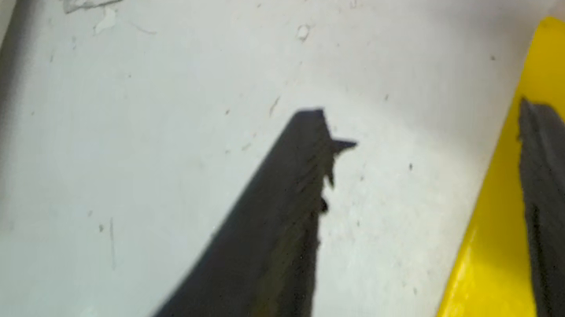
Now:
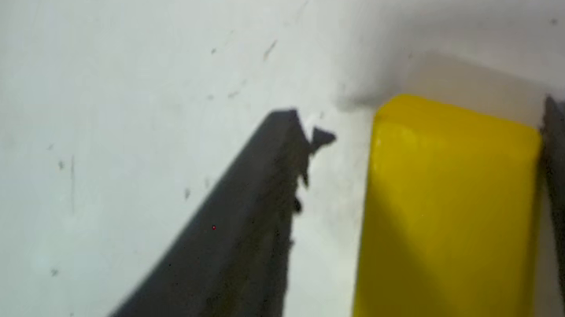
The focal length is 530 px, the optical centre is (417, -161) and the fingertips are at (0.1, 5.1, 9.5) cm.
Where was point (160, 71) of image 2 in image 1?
[183, 134]
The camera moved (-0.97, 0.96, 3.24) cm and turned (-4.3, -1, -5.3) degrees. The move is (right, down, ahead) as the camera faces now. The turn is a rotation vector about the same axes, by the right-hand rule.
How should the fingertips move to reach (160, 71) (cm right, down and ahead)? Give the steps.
Match in image 1: (183, 134)
Lens distortion: small
Corrected for the turn = (183, 134) rotated by (4.3, 1, 5.3) degrees = (179, 61)
Parallax in x = 179 - 160 = 19 px
Pixels from centre = 179 - 417 = -238 px
Depth = (focal length * move right - pixels from centre * move ahead) / parallax = (530 * (-0.97) - (-238) * 3.24) / 19 = (-514.1 - (-771.12)) / 19 = 257.02 / 19 = 13.5 cm
Right of the camera: about -6.6 cm
Down from the camera: about 5.5 cm
From the fingertips = (right, down, depth) - fingertips = (-6.6, 5.5, 13.5) - (0.1, 5.1, 9.5) = (-6.7, 0.4, 4.0) cm
Between the fingers? no
